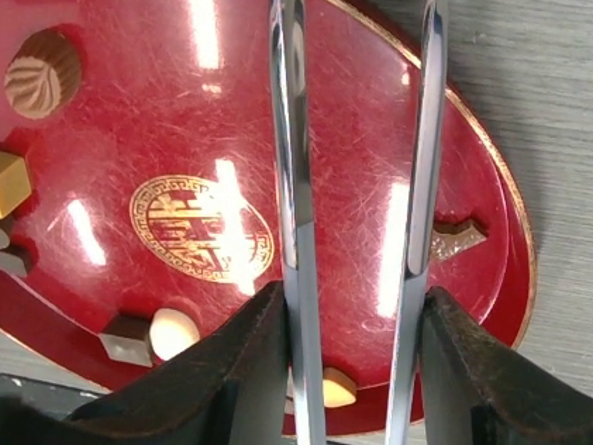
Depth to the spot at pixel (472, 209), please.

24.1 cm.

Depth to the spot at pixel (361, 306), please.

30.7 cm.

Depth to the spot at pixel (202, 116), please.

24.6 cm.

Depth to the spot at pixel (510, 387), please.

7.8 cm.

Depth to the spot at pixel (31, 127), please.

27.6 cm.

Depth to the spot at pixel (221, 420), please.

7.7 cm.

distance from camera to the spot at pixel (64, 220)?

31.7 cm.

